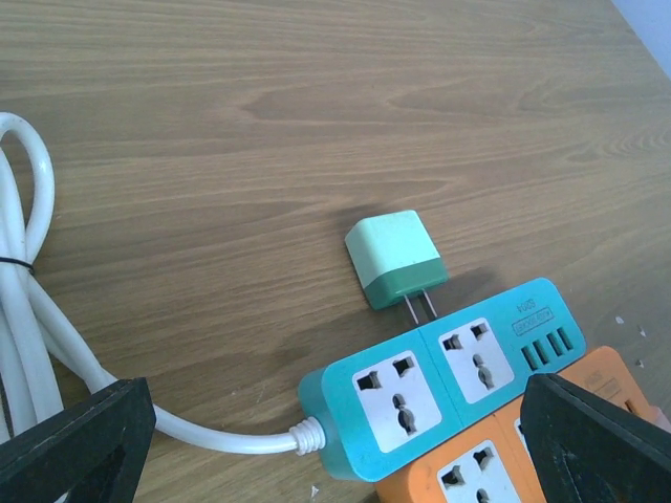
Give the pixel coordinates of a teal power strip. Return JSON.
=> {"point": [439, 378]}
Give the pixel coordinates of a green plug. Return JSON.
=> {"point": [397, 259]}
